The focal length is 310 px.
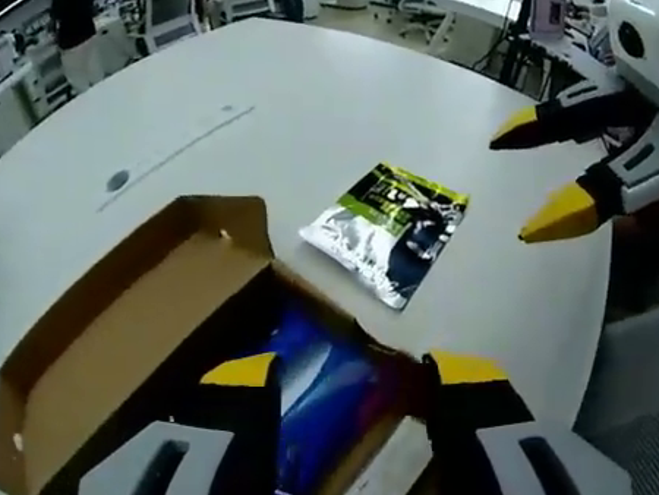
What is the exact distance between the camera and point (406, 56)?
59.6 cm

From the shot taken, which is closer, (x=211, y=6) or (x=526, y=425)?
(x=526, y=425)

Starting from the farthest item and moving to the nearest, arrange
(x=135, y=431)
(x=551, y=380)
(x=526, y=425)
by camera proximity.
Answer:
(x=551, y=380)
(x=135, y=431)
(x=526, y=425)

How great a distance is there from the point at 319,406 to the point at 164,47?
2.70 metres

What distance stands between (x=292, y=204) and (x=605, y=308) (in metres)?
0.38

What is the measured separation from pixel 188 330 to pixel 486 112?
1.776 ft

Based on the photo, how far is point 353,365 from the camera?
0.18m

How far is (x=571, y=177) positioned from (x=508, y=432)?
0.47m

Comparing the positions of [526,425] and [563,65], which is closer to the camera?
[526,425]

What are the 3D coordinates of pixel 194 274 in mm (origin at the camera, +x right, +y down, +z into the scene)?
(-100, 21, 214)

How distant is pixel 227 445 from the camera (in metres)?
0.06

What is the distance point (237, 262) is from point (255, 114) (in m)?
0.33

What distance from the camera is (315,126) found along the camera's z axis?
417 millimetres

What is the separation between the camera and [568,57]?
18.10 inches

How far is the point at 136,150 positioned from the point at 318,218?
330 millimetres

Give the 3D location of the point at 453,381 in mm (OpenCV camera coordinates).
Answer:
(38, 43, 86)

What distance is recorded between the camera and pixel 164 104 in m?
0.48

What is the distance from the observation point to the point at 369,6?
362.3 cm

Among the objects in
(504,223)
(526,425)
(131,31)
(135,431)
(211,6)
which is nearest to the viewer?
(526,425)

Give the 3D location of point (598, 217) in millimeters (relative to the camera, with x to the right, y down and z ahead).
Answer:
(137, -12, 114)

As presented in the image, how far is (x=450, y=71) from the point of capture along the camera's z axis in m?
0.56

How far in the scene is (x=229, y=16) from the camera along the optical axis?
7.405ft

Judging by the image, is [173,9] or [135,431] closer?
[135,431]
